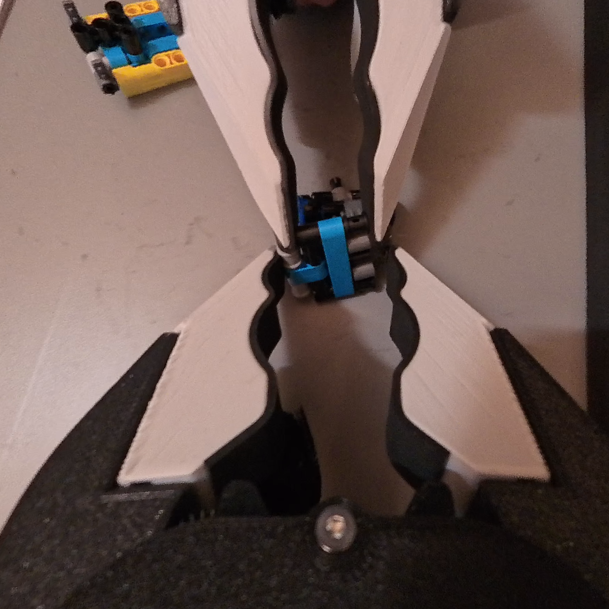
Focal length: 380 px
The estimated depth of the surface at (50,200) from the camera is 7 inches.
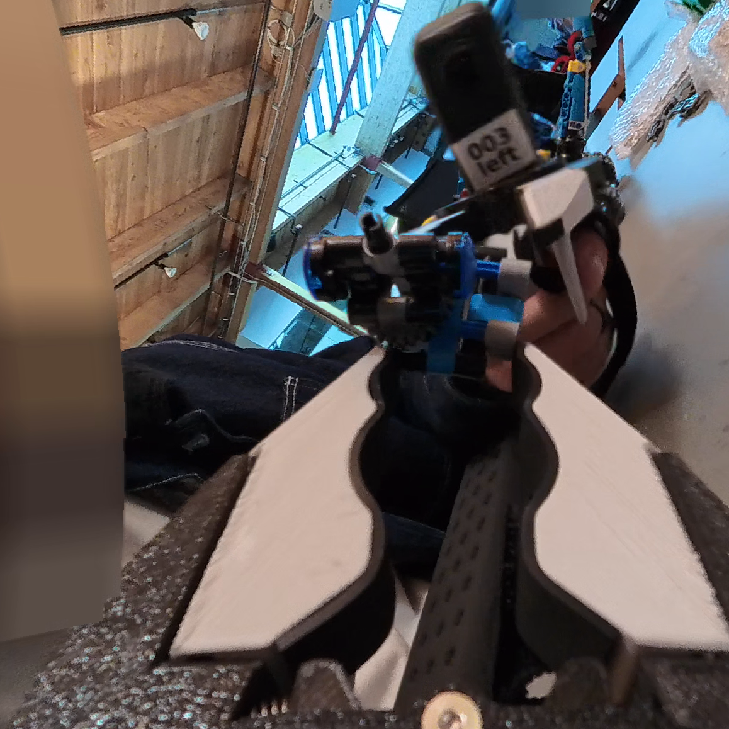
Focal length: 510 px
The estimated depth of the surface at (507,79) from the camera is 10 inches.
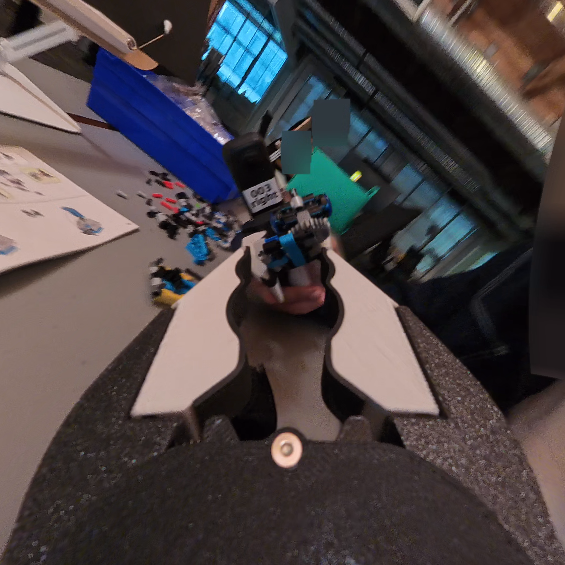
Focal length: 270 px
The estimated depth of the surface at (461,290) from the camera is 15 inches.
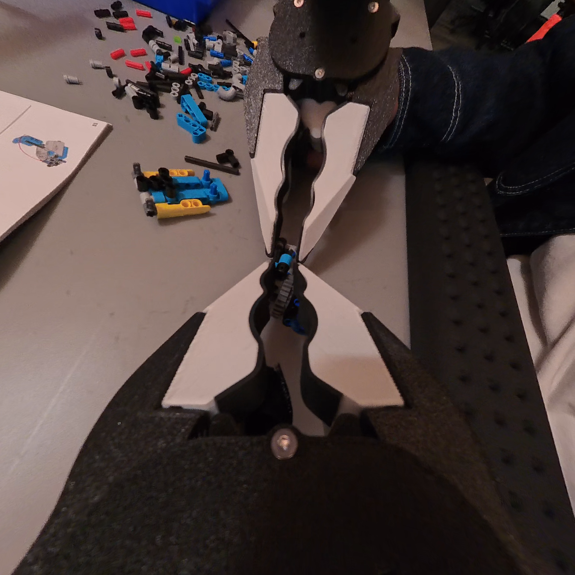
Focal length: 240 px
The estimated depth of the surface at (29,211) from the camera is 6 inches.
